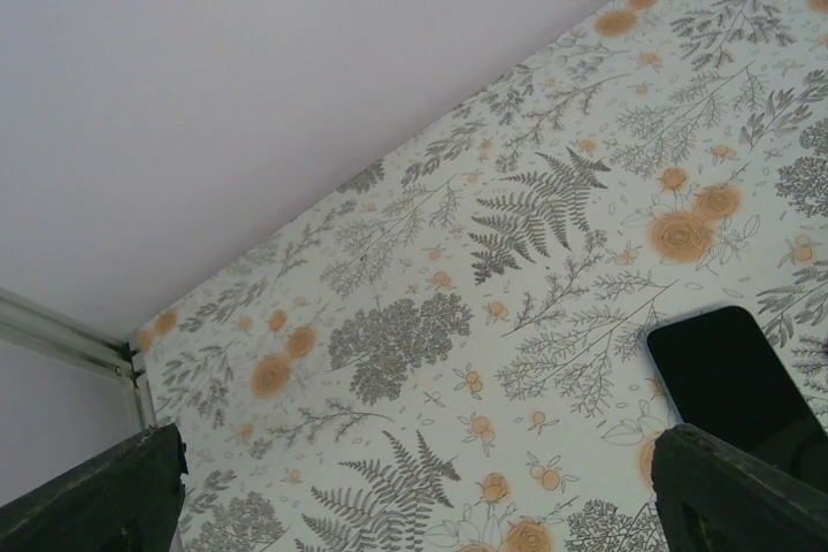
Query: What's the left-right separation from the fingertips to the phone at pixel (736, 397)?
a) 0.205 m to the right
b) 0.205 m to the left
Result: a
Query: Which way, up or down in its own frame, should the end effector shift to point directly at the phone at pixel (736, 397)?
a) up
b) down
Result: b
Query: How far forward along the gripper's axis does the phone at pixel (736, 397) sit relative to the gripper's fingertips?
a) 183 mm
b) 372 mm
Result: a
